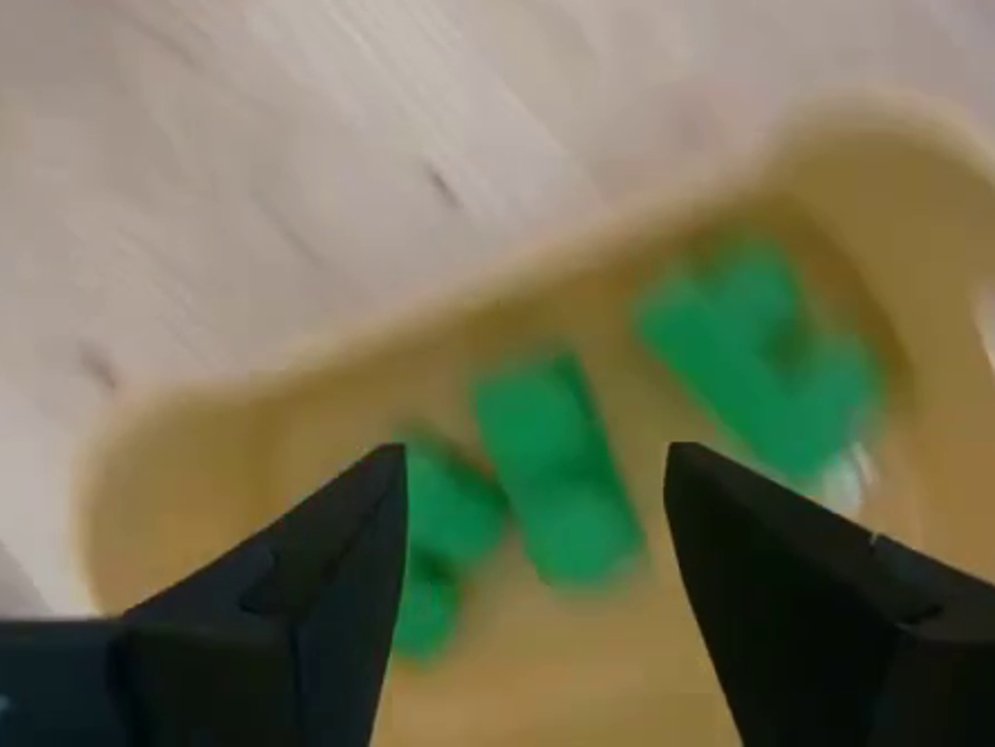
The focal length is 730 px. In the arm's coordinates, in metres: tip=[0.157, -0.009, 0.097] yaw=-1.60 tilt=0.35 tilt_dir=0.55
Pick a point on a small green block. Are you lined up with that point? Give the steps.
Small green block: pixel (545, 443)
Spot straight below the gripper: (569, 403)
Error right in the image ≈ -0.006 m
Error up in the image ≈ -0.010 m
Image right, in the arm's axes = (cos(yaw), sin(yaw)) = (cos(-1.60), sin(-1.60)) = (-0.029, -1.000)
Image up, in the arm's axes = (-sin(yaw), cos(yaw)) = (1.000, -0.029)
Move = error right × image right + error up × image up = -0.006 × (-0.029, -1.000) + (-0.010) × (1.000, -0.029) = (-0.010, 0.006) m
New position = tip + move = (0.157, -0.009) + (-0.010, 0.006) = (0.147, -0.003) m
Length of the move = √((-0.010)² + 0.006²) = 0.012 m
Lined up (within 0.02 m)? 0.012 < 0.02, so yes
